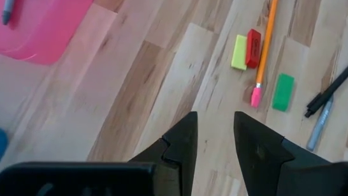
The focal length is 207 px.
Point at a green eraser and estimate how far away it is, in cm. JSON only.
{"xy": [283, 90], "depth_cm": 28.0}
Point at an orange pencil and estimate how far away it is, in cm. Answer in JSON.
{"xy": [268, 33], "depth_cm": 29.3}
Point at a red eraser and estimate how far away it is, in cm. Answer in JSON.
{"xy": [253, 48], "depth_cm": 27.5}
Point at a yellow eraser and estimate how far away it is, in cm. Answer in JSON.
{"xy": [238, 53], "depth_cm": 28.0}
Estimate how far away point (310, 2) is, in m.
0.326
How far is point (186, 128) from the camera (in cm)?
8.3
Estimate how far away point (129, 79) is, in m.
0.252
